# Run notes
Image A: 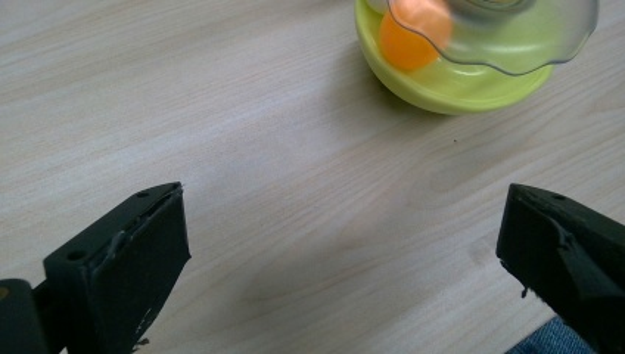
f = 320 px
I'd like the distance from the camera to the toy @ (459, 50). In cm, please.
10.6
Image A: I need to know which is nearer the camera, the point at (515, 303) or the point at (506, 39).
point at (506, 39)
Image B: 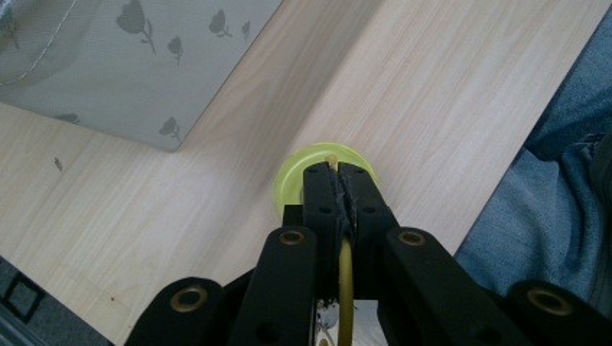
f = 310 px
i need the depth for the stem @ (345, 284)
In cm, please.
8.1
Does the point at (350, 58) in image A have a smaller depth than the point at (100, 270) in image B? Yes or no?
yes
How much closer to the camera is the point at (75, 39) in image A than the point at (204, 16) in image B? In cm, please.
7.3
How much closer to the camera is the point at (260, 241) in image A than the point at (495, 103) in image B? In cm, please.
16.1
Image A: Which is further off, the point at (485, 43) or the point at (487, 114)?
point at (487, 114)
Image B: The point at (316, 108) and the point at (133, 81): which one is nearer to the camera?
point at (133, 81)
